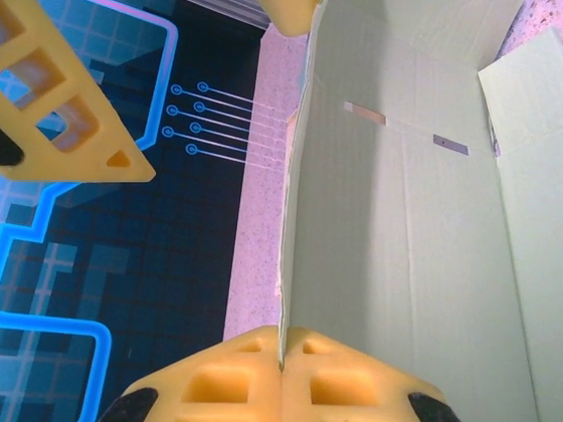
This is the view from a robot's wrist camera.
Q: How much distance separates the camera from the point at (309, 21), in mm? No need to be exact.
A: It's 129 mm away.
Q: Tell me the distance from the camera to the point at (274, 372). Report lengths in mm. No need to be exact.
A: Around 69 mm.
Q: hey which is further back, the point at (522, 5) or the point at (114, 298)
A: That would be the point at (114, 298).
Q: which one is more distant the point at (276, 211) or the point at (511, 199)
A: It would be the point at (276, 211).
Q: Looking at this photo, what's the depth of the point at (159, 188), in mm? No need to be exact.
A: About 554 mm.
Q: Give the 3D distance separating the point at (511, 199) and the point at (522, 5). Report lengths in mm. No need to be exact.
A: They're about 101 mm apart.
